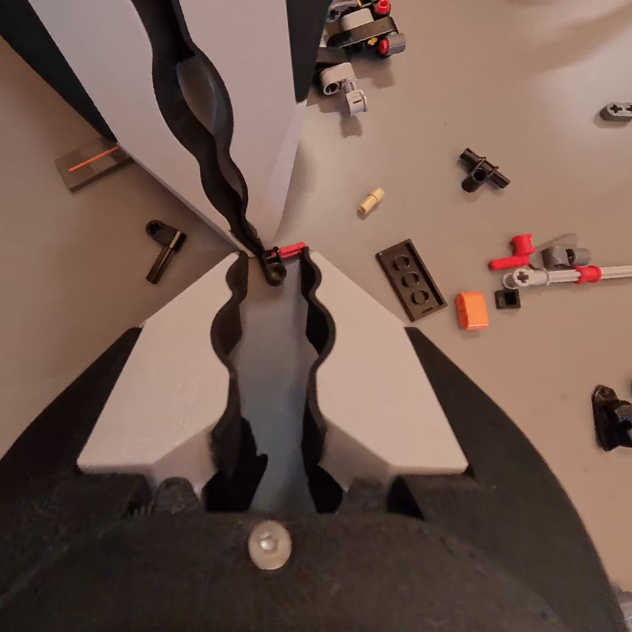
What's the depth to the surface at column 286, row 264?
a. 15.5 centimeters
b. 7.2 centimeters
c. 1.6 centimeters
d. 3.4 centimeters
a.
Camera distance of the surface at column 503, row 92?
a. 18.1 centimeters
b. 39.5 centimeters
a.
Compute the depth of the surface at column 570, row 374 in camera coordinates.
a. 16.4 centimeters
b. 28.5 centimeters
a.
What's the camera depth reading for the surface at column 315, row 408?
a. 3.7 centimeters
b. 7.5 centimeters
b.
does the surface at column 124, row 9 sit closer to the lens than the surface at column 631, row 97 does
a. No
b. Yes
b.
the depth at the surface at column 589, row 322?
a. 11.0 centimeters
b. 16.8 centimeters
b.
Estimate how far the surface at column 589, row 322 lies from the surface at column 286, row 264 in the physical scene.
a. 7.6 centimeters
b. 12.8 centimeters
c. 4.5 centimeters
b.
